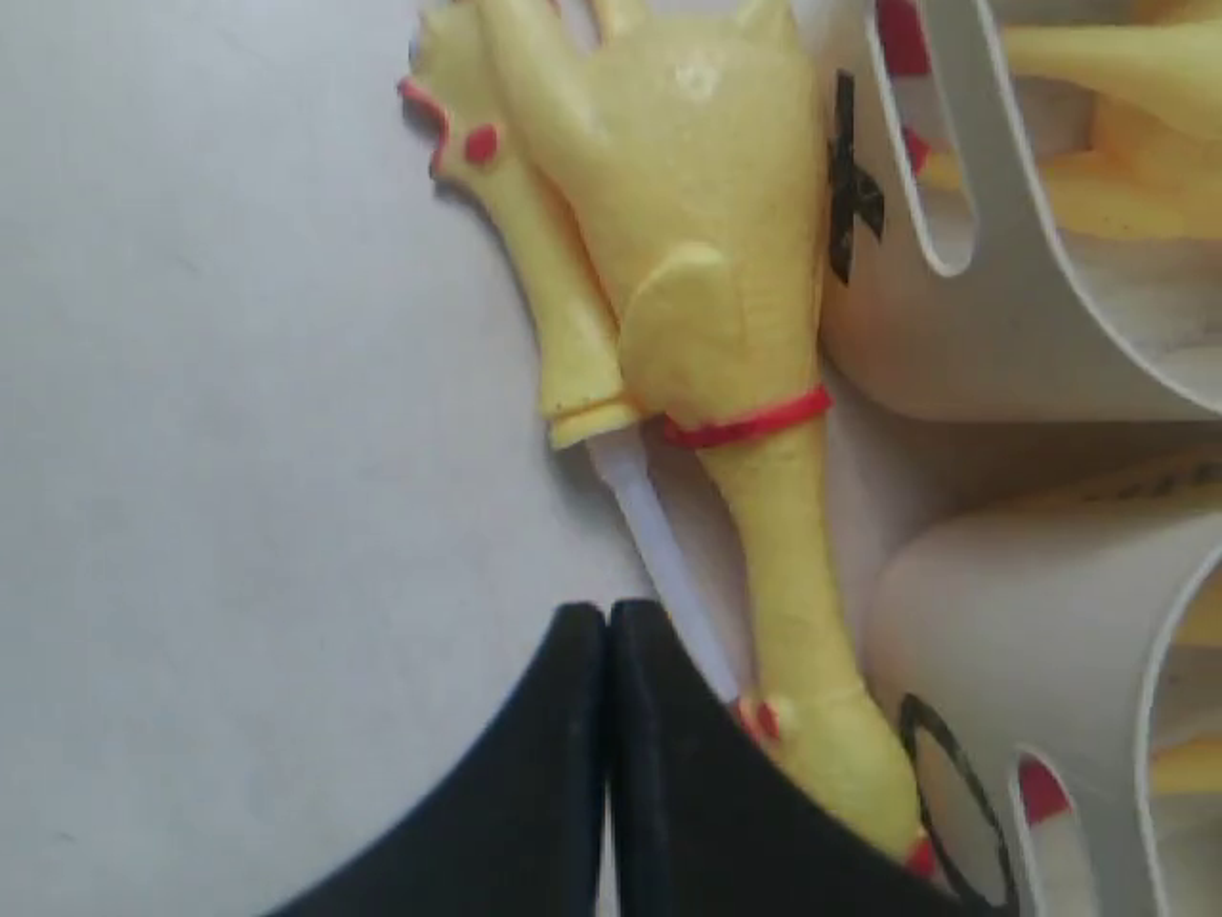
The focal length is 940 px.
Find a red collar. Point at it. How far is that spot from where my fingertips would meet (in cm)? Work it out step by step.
Where the fingertips would meet: pixel (604, 669), depth ≈ 12.0 cm
Red collar: pixel (766, 421), depth ≈ 26.0 cm
Forward = object depth − fingertip depth = 26.0 − 12.0 = 14.0 cm
Right of the fingertips ≈ 4.4 cm
Down from the fingertips ≈ -3.1 cm
Total distance = √(forward² + right² + down²) = √(14.0² + 4.4² + (-3.1)²) = 15.0 cm
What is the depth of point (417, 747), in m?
0.298
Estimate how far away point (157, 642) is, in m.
0.291
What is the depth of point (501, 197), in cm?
29.4
